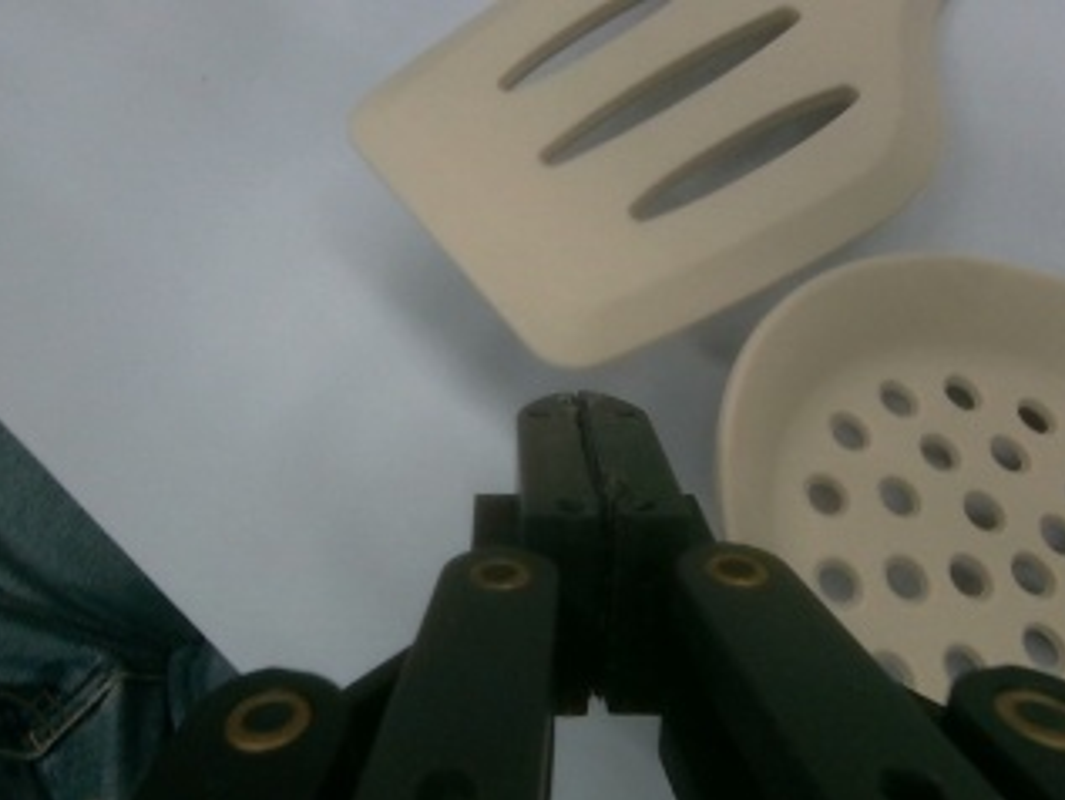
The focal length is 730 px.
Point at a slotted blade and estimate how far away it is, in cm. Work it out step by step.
Pixel: (656, 159)
Edge pixels: (388, 183), (922, 183)
Apparent size = 922 − 388 = 534 px
Real size ≈ 9.6 cm
Distance = focal length × real size ÷ apparent size = 730 × 9.6 ÷ 534 = 13.1 cm
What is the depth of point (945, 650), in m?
0.093
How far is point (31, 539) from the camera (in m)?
0.250
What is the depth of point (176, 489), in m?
0.169
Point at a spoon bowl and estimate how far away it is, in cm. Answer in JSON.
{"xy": [1009, 505], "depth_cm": 12.1}
